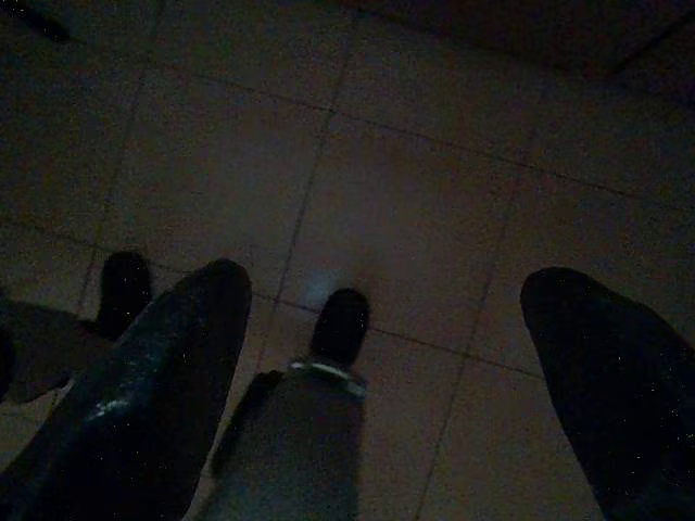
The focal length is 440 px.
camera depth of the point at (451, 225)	0.65 m
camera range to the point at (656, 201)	0.63 m
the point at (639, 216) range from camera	0.63 m
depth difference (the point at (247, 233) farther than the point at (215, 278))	0.59 m
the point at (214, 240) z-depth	0.68 m
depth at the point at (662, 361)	0.06 m
